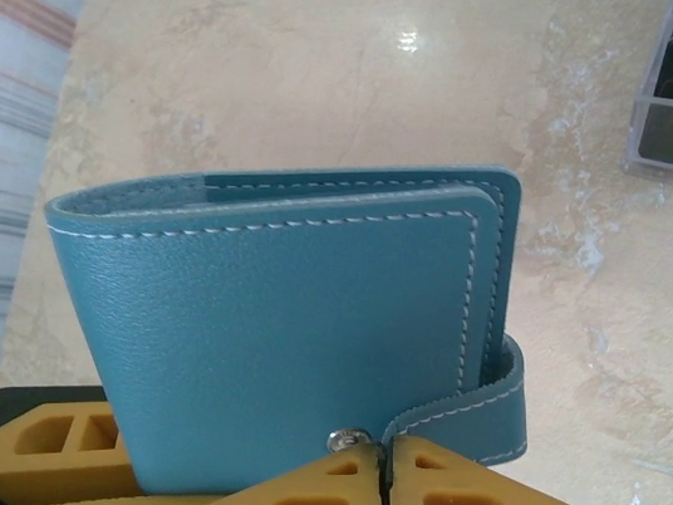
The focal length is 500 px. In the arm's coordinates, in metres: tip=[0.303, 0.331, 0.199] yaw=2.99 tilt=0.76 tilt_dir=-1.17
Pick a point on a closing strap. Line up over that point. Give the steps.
Closing strap: pixel (489, 403)
Going straight down, the gripper lands at: (553, 401)
Error right in the image ≈ 0.017 m (as if seen from straight overhead; perspective puts the point's pixel left of the landing spot)
Error up in the image ≈ 0.012 m
Image right, in the arm's axes = (cos(yaw), sin(yaw)) = (cos(2.99), sin(2.99)) = (-0.989, 0.151)
Image up, in the arm's axes = (-sin(yaw), cos(yaw)) = (-0.151, -0.989)
Move = error right × image right + error up × image up = 0.017 × (-0.989, 0.151) + 0.012 × (-0.151, -0.989) = (-0.019, -0.009) m
Target = tip + move = (0.303, 0.331) + (-0.019, -0.009) = (0.284, 0.322) m
Length of the move = √((-0.019)² + (-0.009)²) = 0.021 m
Lined up to begin with (within 0.02 m)? 0.021 ≥ 0.02, so no
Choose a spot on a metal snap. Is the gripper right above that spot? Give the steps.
Metal snap: pixel (348, 437)
Going straight down, the gripper lands at: (553, 401)
Error right in the image ≈ -0.006 m
Error up in the image ≈ 0.005 m (as if seen from straight overhead; perspective puts the point's pixel below the landing spot)
Image right, in the arm's axes = (cos(yaw), sin(yaw)) = (cos(2.99), sin(2.99)) = (-0.989, 0.151)
Image up, in the arm's axes = (-sin(yaw), cos(yaw)) = (-0.151, -0.989)
Move = error right × image right + error up × image up = -0.006 × (-0.989, 0.151) + 0.005 × (-0.151, -0.989) = (0.005, -0.006) m
Target = tip + move = (0.303, 0.331) + (0.005, -0.006) = (0.308, 0.325) m
Length of the move = √(0.005² + (-0.006)²) = 0.008 m
Lined up (within 0.02 m)? 0.008 < 0.02, so yes
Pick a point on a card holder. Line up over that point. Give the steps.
Card holder: pixel (289, 303)
Going straight down, the gripper lands at: (553, 401)
Error right in the image ≈ -0.004 m
Error up in the image ≈ 0.029 m
Image right, in the arm's axes = (cos(yaw), sin(yaw)) = (cos(2.99), sin(2.99)) = (-0.989, 0.151)
Image up, in the arm's axes = (-sin(yaw), cos(yaw)) = (-0.151, -0.989)
Move = error right × image right + error up × image up = -0.004 × (-0.989, 0.151) + 0.029 × (-0.151, -0.989) = (0.000, -0.029) m
Target = tip + move = (0.303, 0.331) + (0.000, -0.029) = (0.303, 0.302) m
Length of the move = √(0.000² + (-0.029)²) = 0.029 m
Lined up to begin with (within 0.02 m)? 0.029 ≥ 0.02, so no
